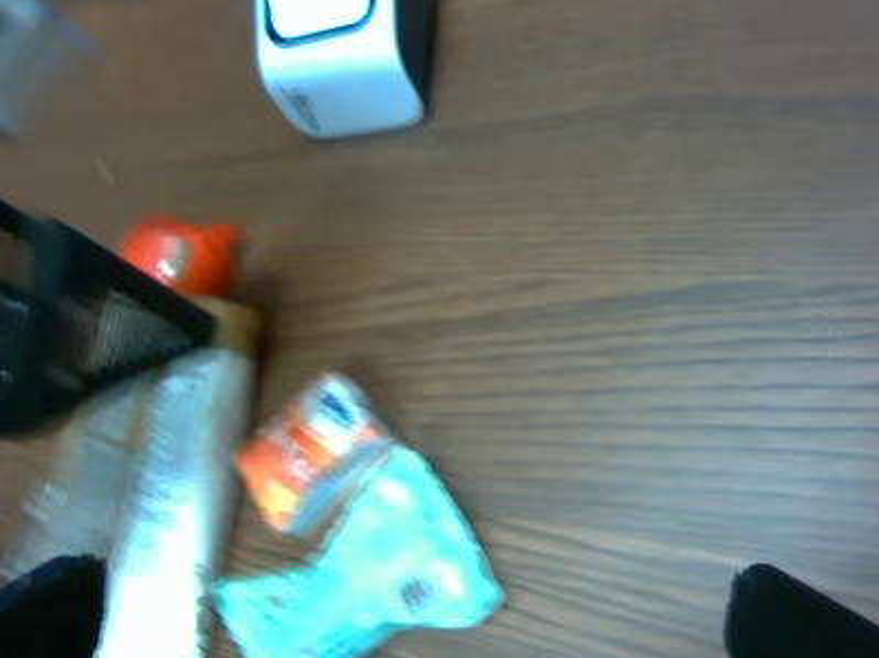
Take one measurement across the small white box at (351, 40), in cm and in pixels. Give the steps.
True span ≈ 10.1 cm
Edge pixels: (258, 40), (432, 40)
Span in pixels = 432 − 258 = 174 px
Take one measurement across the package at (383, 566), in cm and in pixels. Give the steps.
True span ≈ 11.9 cm
Edge pixels: (244, 656), (462, 517)
Span in pixels = √((462 − 244)² + (656 − 517)²) = 259 px
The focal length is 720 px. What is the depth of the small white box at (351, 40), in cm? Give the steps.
Depth = focal length × true span ÷ span in pixels = 720 × 10.1 ÷ 174 = 41.8 cm
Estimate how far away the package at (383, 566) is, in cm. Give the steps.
Depth = focal length × true span ÷ span in pixels = 720 × 11.9 ÷ 259 = 33.1 cm
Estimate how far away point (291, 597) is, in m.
0.336
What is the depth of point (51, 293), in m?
0.223
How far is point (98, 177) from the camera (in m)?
0.546
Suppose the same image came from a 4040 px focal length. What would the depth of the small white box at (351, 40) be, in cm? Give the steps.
Depth = focal length × true span ÷ span in pixels = 4040 × 10.1 ÷ 174 = 234.5 cm
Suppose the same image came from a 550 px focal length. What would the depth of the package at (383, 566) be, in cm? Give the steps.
Depth = focal length × true span ÷ span in pixels = 550 × 11.9 ÷ 259 = 25.3 cm
